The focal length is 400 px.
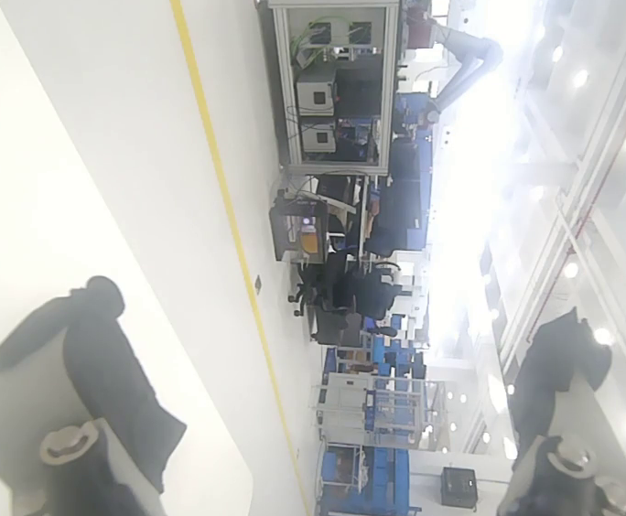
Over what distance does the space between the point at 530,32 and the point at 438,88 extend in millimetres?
3919

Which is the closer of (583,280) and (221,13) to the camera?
(221,13)

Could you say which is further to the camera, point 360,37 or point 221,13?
point 360,37

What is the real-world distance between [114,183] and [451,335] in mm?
6792

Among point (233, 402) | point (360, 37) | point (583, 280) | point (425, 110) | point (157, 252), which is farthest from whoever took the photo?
point (583, 280)

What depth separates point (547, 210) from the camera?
22.755 ft

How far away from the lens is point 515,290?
727.2cm

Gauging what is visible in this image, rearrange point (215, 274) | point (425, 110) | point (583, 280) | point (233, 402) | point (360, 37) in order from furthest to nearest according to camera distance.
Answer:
point (583, 280), point (425, 110), point (360, 37), point (233, 402), point (215, 274)

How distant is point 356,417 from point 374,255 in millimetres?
3184

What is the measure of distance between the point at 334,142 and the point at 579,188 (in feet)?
16.744

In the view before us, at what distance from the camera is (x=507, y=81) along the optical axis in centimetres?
683.8

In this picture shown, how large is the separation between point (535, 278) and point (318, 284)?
4.671 meters

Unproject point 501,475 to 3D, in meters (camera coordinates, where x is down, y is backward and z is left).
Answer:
(3.548, -6.003, -3.074)

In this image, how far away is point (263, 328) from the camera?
321.7 centimetres

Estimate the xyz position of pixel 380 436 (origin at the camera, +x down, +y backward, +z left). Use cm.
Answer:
(297.2, -627.1, -112.1)

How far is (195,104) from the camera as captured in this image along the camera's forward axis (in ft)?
6.805

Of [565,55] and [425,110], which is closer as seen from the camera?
[425,110]

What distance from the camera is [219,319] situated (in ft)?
7.788

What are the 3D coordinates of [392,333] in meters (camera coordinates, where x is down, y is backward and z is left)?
(1.073, -5.380, -1.099)

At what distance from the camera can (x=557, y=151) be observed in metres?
6.863

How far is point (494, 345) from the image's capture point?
707.2cm

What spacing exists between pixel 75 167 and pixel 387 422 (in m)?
6.643

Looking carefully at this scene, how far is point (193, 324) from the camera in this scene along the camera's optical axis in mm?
2081
